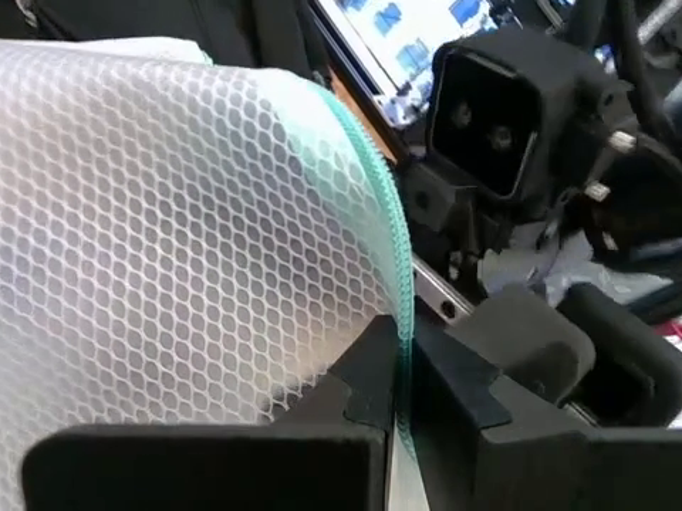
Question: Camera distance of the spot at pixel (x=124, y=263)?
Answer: That's 11.7 cm.

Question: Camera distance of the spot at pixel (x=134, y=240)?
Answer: That's 11.7 cm.

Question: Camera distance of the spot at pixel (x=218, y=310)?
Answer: That's 11.7 cm.

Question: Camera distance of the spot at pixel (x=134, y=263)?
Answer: That's 11.7 cm.

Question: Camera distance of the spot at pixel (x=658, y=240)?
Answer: That's 19.2 cm.

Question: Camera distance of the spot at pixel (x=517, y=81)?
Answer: That's 15.2 cm.

